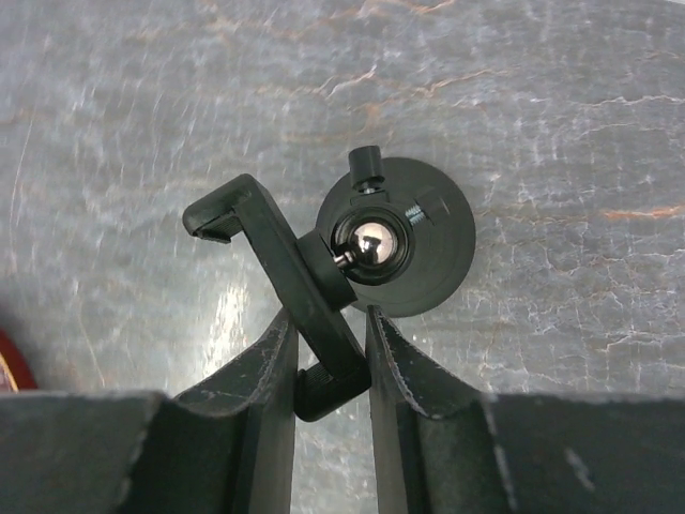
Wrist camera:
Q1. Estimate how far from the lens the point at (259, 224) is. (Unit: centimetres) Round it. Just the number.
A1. 12

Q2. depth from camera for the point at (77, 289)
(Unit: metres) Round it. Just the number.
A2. 0.33

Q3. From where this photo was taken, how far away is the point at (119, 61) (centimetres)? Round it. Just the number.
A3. 34

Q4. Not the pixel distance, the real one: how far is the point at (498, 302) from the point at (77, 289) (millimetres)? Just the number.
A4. 321

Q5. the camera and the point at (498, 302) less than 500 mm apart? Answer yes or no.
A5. Yes

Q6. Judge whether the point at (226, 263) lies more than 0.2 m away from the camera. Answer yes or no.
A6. Yes

